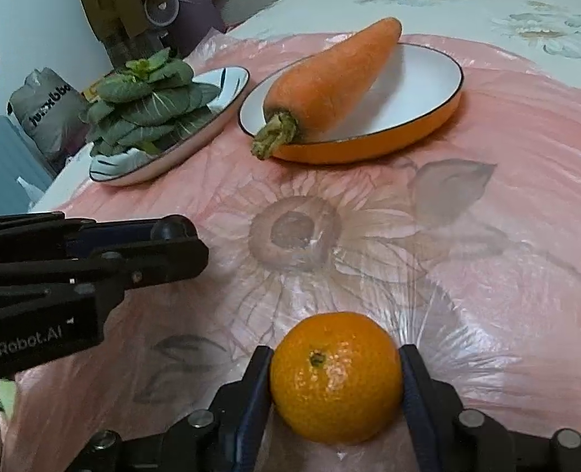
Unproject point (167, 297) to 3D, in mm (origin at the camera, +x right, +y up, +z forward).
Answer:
(-68, -32, 175)

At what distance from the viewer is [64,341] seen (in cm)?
7.5

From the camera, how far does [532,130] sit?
16.2 centimetres

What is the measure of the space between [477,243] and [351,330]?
0.075 meters

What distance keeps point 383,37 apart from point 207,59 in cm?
29.6

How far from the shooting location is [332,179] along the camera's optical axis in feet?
0.638

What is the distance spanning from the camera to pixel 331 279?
14.9cm

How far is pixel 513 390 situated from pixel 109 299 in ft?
0.467

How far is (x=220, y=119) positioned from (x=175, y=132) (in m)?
0.040

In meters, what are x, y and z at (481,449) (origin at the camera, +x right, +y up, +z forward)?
(0.041, -0.047, 0.055)

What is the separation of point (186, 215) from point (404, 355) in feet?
0.535

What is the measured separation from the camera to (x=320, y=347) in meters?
0.095

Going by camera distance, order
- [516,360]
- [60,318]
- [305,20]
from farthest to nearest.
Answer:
[305,20] → [516,360] → [60,318]

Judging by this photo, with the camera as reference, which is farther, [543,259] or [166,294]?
[166,294]

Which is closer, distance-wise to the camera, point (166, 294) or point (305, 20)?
point (166, 294)

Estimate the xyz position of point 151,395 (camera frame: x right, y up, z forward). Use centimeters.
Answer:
(-6.9, -7.3, 14.0)

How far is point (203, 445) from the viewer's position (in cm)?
6.8

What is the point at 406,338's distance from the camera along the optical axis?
118mm

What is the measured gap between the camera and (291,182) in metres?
0.204

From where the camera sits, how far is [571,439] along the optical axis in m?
0.049

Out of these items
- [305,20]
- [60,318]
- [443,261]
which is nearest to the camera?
[60,318]

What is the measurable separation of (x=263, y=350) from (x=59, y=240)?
0.114 m

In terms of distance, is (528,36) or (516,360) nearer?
(516,360)
